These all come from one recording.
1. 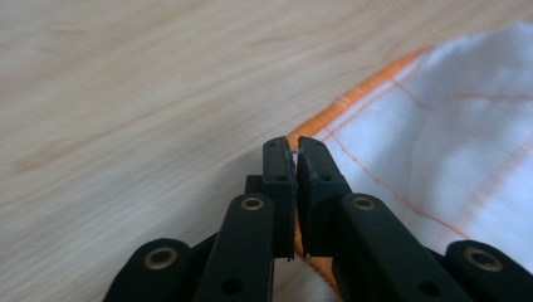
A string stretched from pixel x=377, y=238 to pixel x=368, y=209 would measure 0.5 inches.
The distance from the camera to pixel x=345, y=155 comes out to 4.3 inches.
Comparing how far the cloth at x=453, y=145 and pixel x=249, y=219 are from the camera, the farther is the cloth at x=453, y=145.
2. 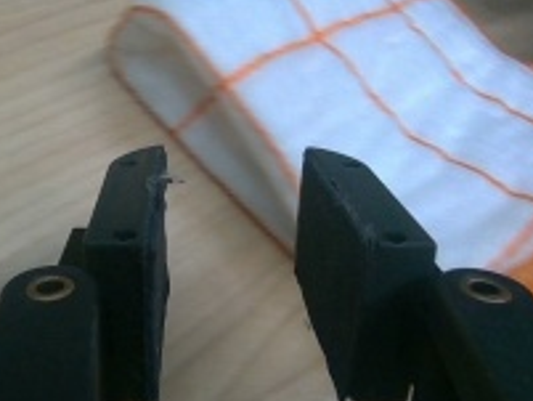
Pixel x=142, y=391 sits 3.2 inches from the camera.
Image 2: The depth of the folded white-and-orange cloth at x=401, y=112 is 7.0 inches.
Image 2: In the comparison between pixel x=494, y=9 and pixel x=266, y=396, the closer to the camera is pixel x=266, y=396.
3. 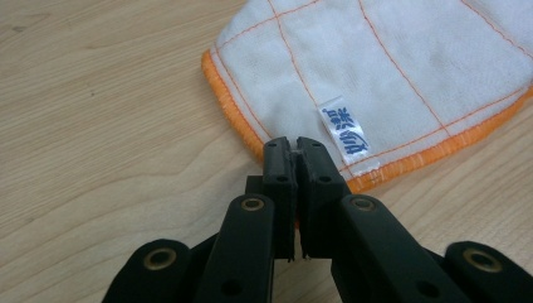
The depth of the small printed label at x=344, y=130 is 4.2 inches.
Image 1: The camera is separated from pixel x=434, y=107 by 5.3 inches.
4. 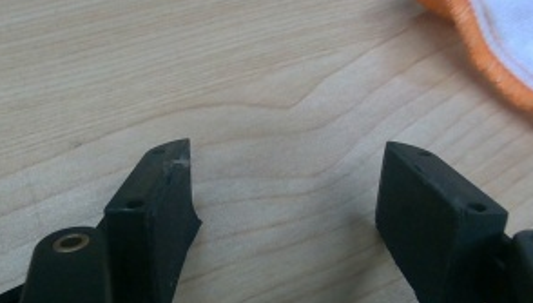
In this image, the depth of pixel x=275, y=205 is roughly 4.4 inches.
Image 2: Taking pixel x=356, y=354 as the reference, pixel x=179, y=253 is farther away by 2.6 inches.
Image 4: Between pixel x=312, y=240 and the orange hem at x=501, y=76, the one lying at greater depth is the orange hem at x=501, y=76.
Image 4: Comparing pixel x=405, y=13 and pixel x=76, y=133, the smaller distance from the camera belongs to pixel x=76, y=133.
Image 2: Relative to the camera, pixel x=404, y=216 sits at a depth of 3.3 inches.
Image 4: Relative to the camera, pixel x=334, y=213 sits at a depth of 4.4 inches.
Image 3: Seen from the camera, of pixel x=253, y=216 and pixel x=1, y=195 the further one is pixel x=1, y=195.
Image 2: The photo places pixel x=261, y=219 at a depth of 6.2 inches.
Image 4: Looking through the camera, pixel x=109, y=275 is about 2.3 inches away.
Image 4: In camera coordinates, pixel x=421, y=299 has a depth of 3.1 inches.
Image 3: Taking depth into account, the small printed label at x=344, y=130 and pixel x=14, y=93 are 7.3 inches apart.
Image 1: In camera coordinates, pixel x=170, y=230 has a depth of 4.2 inches.
